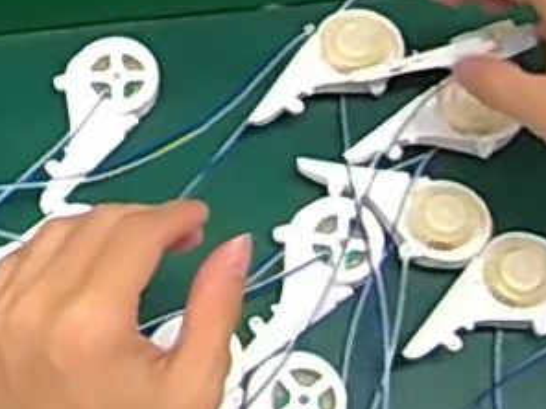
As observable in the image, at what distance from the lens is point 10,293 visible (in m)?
0.355

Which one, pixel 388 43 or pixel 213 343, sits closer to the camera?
pixel 213 343

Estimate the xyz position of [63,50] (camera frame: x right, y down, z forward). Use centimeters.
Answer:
(-10.8, -7.9, 53.5)

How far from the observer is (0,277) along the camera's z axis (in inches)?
14.67

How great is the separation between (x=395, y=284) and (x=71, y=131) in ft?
0.570

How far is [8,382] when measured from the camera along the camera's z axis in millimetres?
348

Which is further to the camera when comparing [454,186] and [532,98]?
[454,186]

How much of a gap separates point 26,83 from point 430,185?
0.682 ft

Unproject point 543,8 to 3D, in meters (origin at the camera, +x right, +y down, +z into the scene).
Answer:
(0.112, -0.081, 0.436)

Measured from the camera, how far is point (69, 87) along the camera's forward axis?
1.691 feet

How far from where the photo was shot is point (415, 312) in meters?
0.479

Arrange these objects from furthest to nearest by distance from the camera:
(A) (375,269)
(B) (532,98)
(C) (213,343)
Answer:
(A) (375,269)
(B) (532,98)
(C) (213,343)

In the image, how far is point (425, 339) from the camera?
47.0cm

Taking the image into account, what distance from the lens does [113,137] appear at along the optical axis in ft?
1.688

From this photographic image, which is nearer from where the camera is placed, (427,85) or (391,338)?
(391,338)

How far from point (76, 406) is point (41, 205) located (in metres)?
0.182

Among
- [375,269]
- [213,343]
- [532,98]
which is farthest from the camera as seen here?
[375,269]

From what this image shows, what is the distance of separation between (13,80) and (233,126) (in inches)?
4.51

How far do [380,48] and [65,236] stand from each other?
236mm

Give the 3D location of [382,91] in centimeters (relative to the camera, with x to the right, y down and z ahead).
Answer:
(5.6, -5.8, 53.4)

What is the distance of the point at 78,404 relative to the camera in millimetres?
334

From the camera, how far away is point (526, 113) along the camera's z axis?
438 millimetres

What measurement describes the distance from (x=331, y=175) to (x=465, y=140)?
7.1 cm
